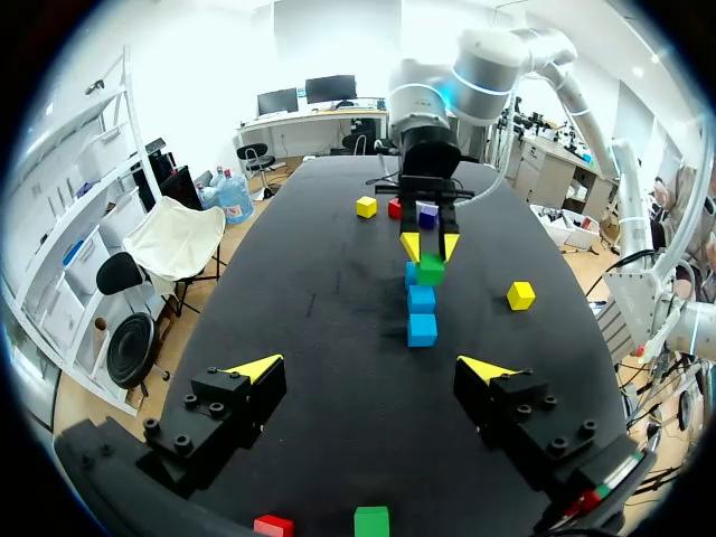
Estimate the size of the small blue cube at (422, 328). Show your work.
Physical span ≈ 3.8 cm
Edge pixels: (422, 314), (422, 346)
Apparent span = 346 - 314 = 32 px
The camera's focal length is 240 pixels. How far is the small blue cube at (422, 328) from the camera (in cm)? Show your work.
Distance from the camera = focal length × physical span / apparent span = 240 × 3.8 / 32 = 28.5 cm
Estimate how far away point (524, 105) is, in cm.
152.0
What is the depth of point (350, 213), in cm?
48.6
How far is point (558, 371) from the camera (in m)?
0.227
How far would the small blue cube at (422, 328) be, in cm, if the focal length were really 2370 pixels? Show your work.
Distance from the camera = focal length × physical span / apparent span = 2370 × 3.8 / 32 = 281.4 cm
